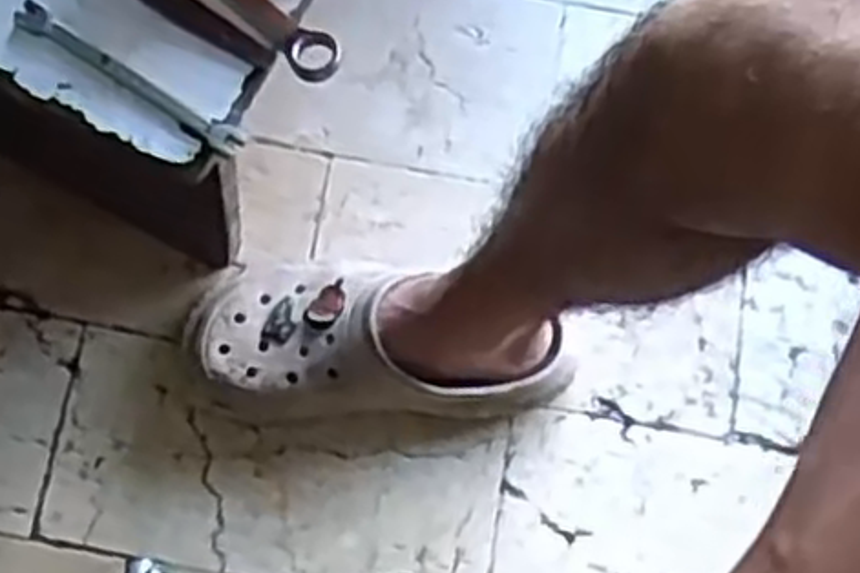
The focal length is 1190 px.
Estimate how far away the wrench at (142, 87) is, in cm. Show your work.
Edge pixels: (16, 10), (238, 149)
Actual size across the view ≈ 13.3 cm
Size in the image = √((238 − 16)² + (149 − 10)²) = 262 px
Depth = focal length × actual size ÷ size in the image = 1190 × 13.3 ÷ 262 = 60.4 cm
